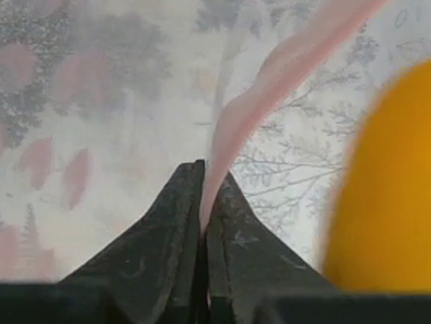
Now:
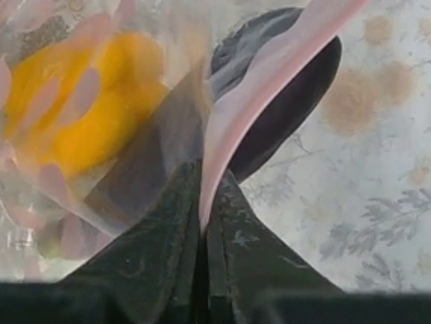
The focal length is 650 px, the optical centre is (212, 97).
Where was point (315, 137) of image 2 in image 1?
hidden
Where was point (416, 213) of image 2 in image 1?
out of view
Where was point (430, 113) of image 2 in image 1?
out of view
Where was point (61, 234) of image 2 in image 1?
hidden
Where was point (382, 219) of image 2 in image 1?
out of view
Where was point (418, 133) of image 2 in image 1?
out of view
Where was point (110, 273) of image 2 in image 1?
on the gripper
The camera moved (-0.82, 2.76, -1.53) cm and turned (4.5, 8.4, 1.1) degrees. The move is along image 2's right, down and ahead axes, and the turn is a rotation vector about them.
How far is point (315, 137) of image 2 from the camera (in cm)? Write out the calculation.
Match in image 1: hidden, so can't triangulate
Depth by eye ≈ 42.6 cm
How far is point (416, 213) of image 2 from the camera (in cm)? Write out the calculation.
Match in image 1: out of view, so can't triangulate
Depth by eye ≈ 45.7 cm
